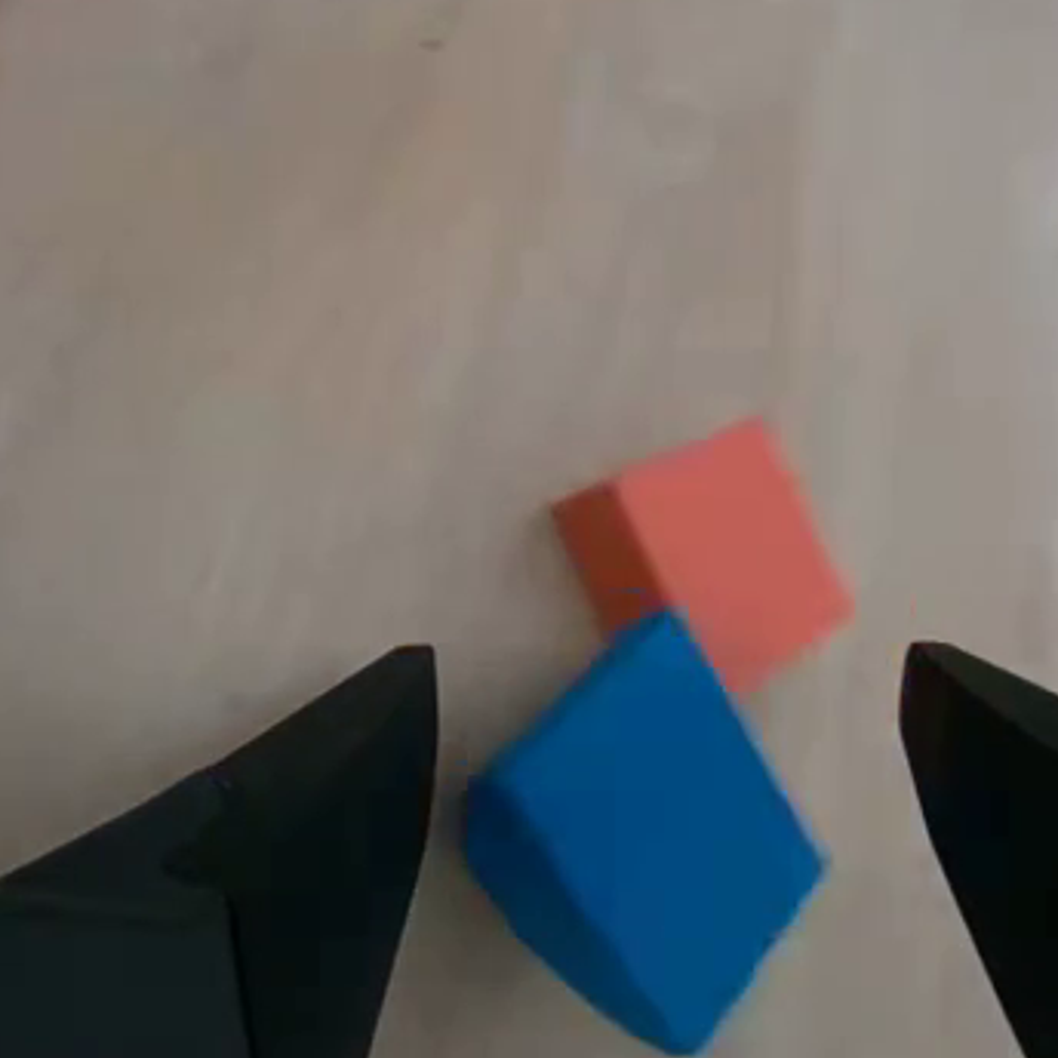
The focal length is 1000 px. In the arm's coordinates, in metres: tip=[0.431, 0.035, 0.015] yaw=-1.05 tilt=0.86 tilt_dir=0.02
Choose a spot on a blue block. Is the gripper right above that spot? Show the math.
Blue block: at (638, 847)
Where the gripper would land: (658, 684)
Error right in the picture ≈ -0.003 m
Error up in the picture ≈ -0.018 m
Picture right, in the arm's axes = (cos(yaw), sin(yaw)) = (cos(-1.05), sin(-1.05)) = (0.498, -0.867)
Picture up, in the arm's axes = (-sin(yaw), cos(yaw)) = (0.867, 0.498)
Move = error right × picture right + error up × picture up = -0.003 × (0.498, -0.867) + (-0.018) × (0.867, 0.498) = (-0.017, -0.006) m
New position = tip + move = (0.431, 0.035) + (-0.017, -0.006) = (0.414, 0.029) m
Length of the move = √((-0.017)² + (-0.006)²) = 0.018 m
Lined up (within 0.02 m)? 0.018 < 0.02, so yes
